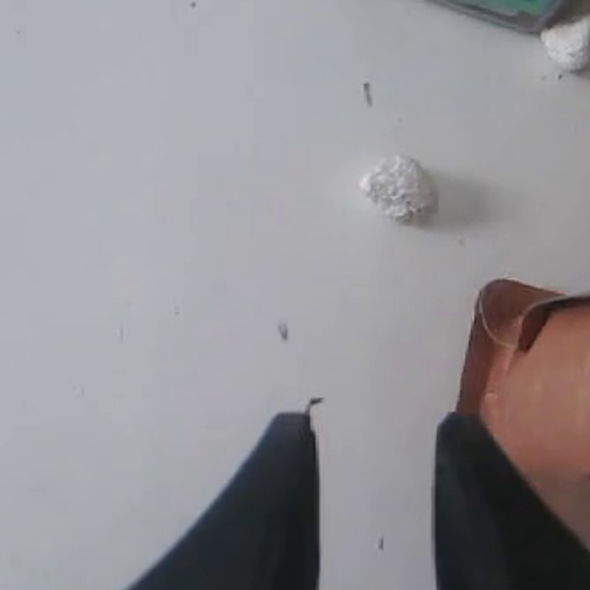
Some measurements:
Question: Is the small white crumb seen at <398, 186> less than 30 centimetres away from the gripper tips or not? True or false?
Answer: True

